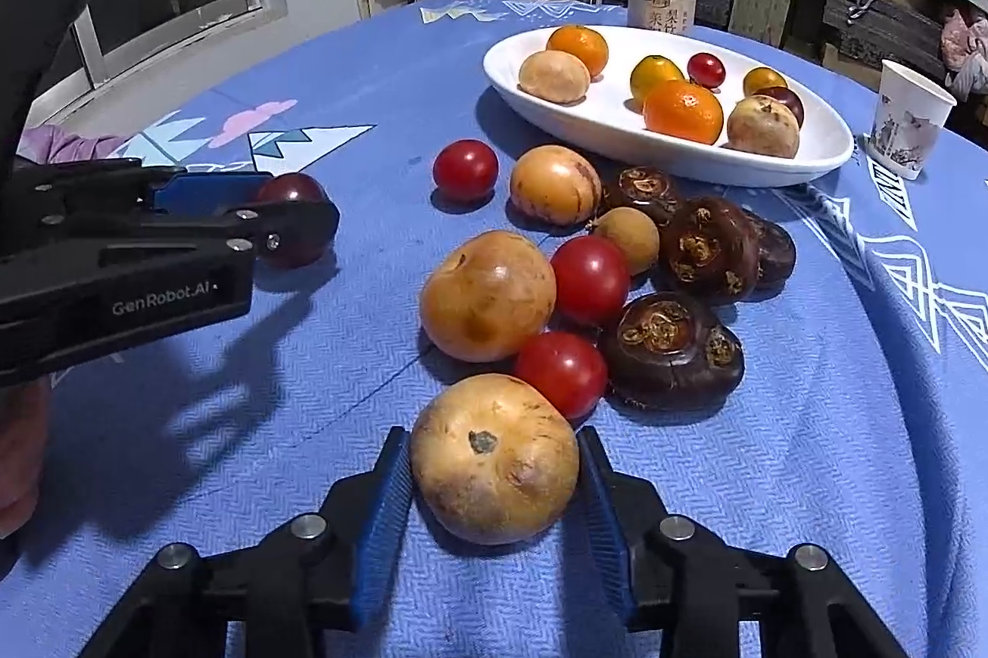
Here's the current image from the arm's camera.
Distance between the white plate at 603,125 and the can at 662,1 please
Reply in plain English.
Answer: Straight-line distance, the white plate at 603,125 to the can at 662,1: 10.1 inches.
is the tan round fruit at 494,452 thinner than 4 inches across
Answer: Yes.
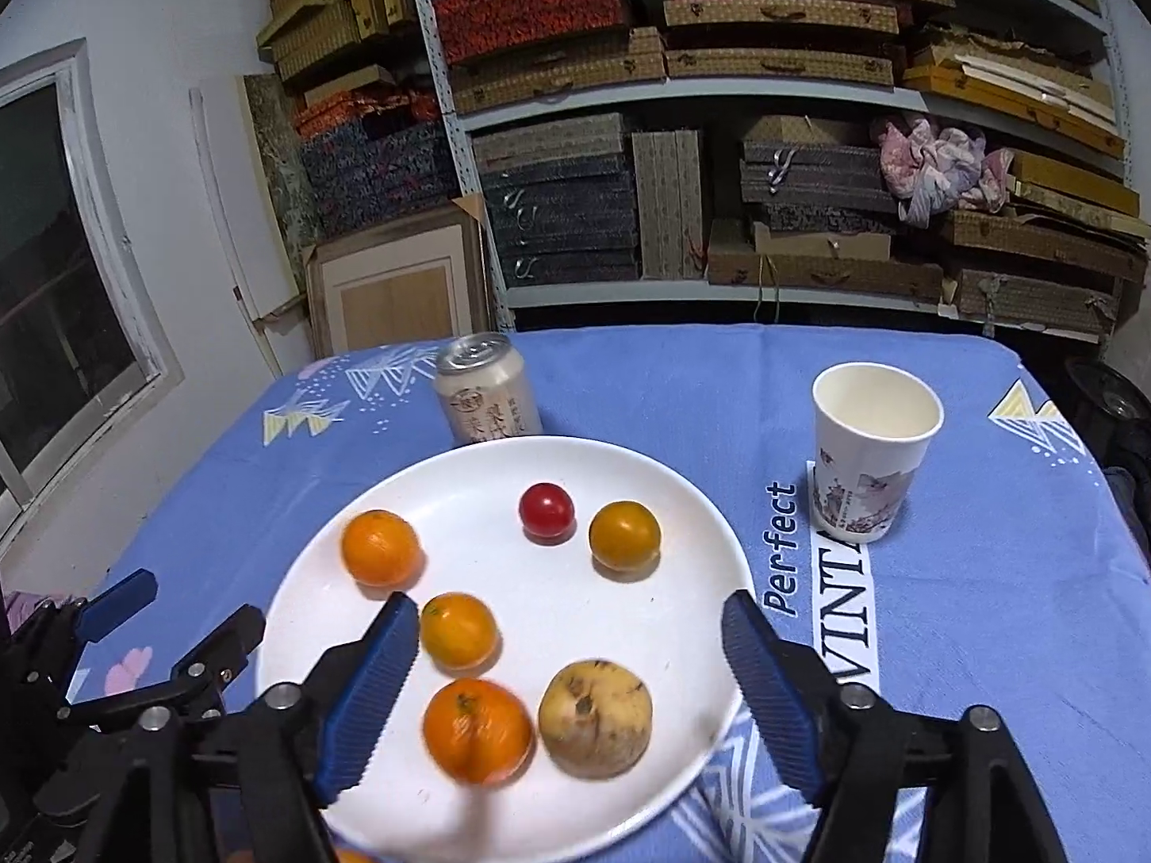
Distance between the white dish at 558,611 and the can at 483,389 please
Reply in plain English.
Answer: Straight-line distance, the white dish at 558,611 to the can at 483,389: 5.8 inches.
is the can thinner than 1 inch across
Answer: No.
